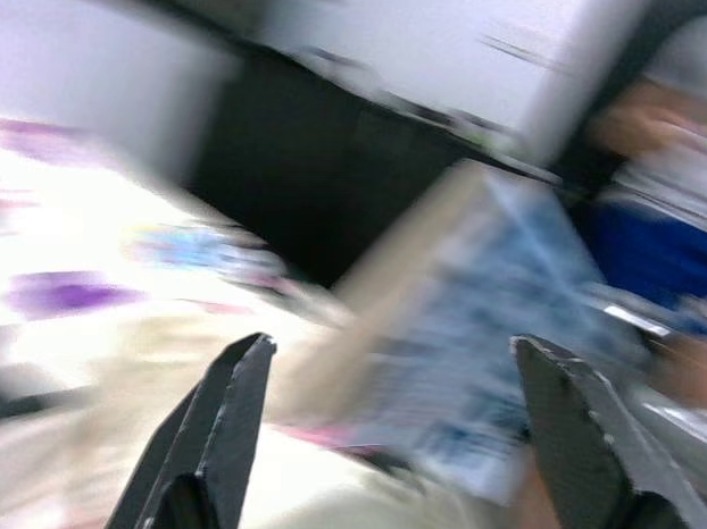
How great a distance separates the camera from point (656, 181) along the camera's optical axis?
104.0cm

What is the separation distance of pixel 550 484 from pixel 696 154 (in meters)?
1.186

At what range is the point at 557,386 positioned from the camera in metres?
0.091

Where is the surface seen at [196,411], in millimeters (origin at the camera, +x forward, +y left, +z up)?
(78, 26, -25)

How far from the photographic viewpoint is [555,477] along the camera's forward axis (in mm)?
89

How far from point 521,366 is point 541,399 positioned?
1.5 centimetres

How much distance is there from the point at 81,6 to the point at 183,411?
1016 millimetres

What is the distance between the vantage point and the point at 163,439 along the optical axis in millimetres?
74

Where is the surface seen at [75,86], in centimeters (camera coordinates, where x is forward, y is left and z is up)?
(88.4, 53.4, 34.2)

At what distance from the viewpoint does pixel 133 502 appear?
0.064 meters

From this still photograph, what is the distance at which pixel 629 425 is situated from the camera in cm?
7.5

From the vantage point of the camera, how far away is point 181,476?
2.62 inches

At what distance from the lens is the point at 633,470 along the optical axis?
0.067 metres

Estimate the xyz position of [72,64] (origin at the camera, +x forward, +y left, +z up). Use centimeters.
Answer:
(86.2, 52.7, 37.6)

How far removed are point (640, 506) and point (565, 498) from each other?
0.066 feet

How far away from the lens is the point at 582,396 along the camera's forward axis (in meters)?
0.081
